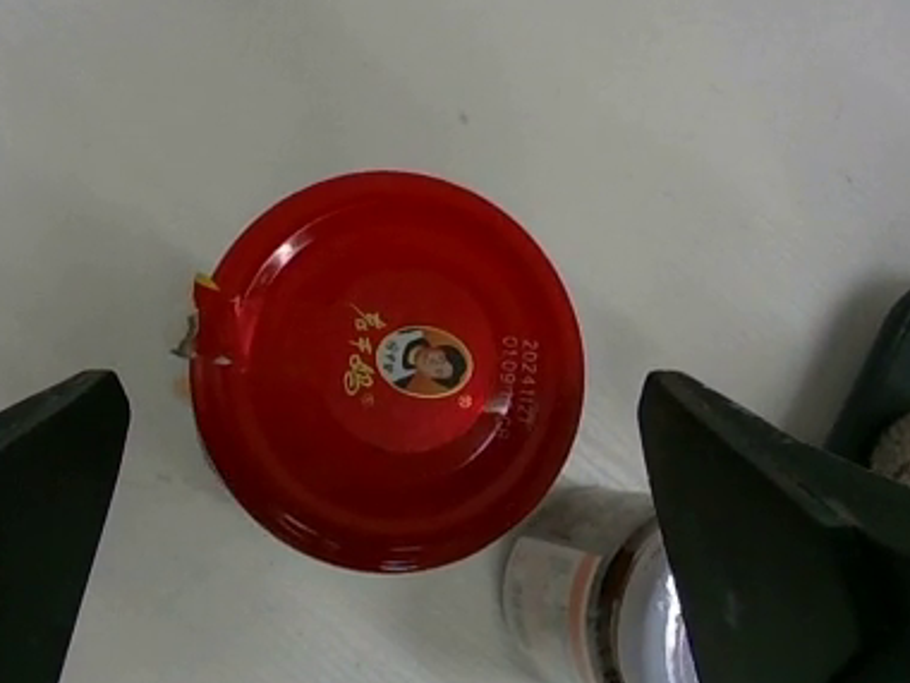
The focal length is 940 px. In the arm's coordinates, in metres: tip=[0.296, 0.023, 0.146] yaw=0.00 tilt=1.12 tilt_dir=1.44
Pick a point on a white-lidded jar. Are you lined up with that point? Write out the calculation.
White-lidded jar: pixel (587, 590)
Spot straight below the gripper: (375, 396)
Error right in the picture: about 0.068 m
Error up in the picture: about -0.038 m
Picture right, in the arm's axes = (cos(yaw), sin(yaw)) = (cos(0.00), sin(0.00)) = (1.000, 0.000)
Picture up, in the arm's axes = (-sin(yaw), cos(yaw)) = (0.000, 1.000)
Move = error right * picture right + error up * picture up = 0.068 * (1.000, 0.000) + (-0.038) * (0.000, 1.000) = (0.068, -0.038) m
New position = tip + move = (0.296, 0.023) + (0.068, -0.038) = (0.364, -0.015) m
Length of the move = sqrt(0.068^2 + (-0.038)^2) = 0.078 m
Lined up (within 0.02 m)? 0.078 >= 0.02, so no
